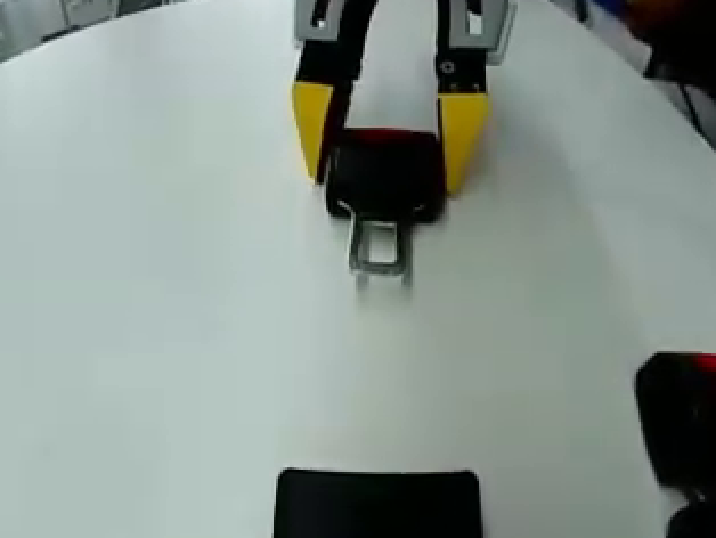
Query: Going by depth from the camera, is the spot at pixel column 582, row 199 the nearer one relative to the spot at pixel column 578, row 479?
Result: nope
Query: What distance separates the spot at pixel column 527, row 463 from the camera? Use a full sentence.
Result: The depth of the spot at pixel column 527, row 463 is 136 millimeters.
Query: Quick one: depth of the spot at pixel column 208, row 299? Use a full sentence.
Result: The depth of the spot at pixel column 208, row 299 is 186 millimeters.
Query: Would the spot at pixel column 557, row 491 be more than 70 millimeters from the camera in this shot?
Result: yep
